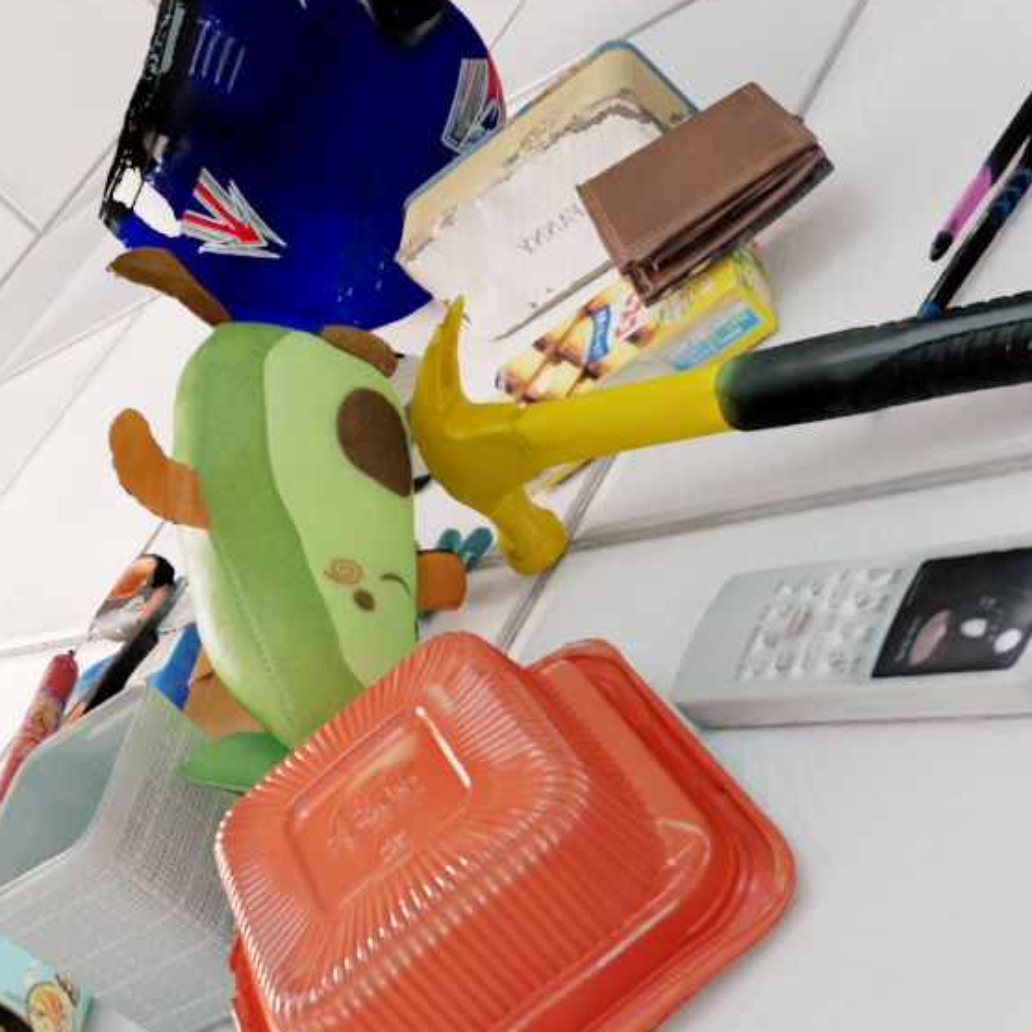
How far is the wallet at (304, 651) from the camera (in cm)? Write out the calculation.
Edges: (194, 606), (429, 606)
Actual size ≈ 11.1 cm
Apparent size = 429 - 194 = 235 px
Focal length ≈ 1700 px
Depth = focal length × actual size / apparent size = 1700 × 11.1 / 235 = 80.3 cm
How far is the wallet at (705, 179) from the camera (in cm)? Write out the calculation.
Edges: (604, 250), (805, 125)
Actual size ≈ 10.8 cm
Apparent size = √((805 - 604)² + (250 - 125)²) = 237 px
Depth = focal length × actual size / apparent size = 1700 × 10.8 / 237 = 77.5 cm
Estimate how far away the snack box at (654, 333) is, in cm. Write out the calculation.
Edges: (494, 372), (772, 301)
Actual size ≈ 13.3 cm
Apparent size = √((772 - 494)² + (372 - 301)²) = 287 px
Depth = focal length × actual size / apparent size = 1700 × 13.3 / 287 = 78.8 cm
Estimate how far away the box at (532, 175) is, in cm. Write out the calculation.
Edges: (430, 296), (682, 94)
Actual size ≈ 17.5 cm
Apparent size = √((682 - 430)² + (296 - 94)²) = 323 px
Depth = focal length × actual size / apparent size = 1700 × 17.5 / 323 = 92.1 cm
